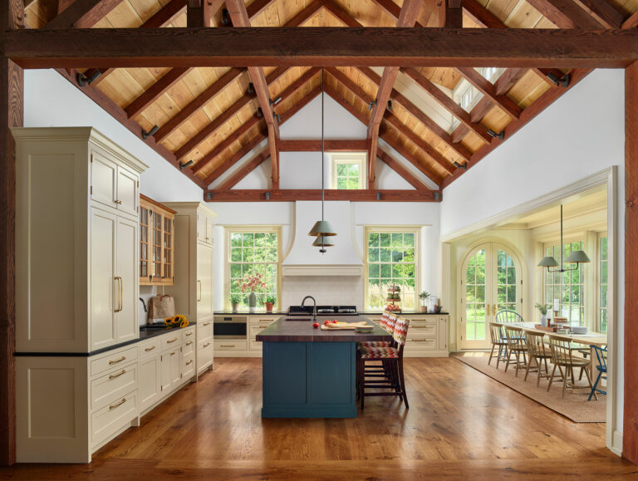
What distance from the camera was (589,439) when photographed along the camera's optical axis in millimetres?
4055

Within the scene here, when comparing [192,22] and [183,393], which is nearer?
[192,22]

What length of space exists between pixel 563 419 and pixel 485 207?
2959mm

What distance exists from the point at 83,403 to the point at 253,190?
19.2 feet

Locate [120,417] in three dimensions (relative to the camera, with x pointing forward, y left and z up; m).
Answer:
(4.04, 1.72, -1.53)

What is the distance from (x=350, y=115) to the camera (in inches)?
348

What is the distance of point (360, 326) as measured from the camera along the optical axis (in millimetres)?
4941

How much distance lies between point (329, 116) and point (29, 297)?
6445 mm

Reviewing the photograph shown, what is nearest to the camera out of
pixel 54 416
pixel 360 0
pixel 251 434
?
pixel 54 416

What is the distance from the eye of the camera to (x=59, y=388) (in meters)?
3.51

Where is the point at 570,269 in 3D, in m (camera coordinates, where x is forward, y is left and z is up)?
(7.91, -4.25, -0.49)

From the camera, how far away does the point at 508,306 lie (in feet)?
30.2

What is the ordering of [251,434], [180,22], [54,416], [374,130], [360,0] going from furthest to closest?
[374,130], [360,0], [180,22], [251,434], [54,416]

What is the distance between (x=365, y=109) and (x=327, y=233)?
3.80 metres

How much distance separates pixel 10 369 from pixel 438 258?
7124mm

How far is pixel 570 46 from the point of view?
3.47 meters

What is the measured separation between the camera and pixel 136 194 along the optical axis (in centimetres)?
451

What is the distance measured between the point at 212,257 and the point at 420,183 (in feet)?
13.8

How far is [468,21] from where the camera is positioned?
528cm

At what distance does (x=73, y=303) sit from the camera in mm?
3545

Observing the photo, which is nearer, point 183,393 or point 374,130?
point 183,393

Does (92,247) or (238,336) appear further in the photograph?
(238,336)

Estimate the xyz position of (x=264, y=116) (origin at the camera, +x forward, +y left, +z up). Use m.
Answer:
(7.43, 0.86, 1.97)
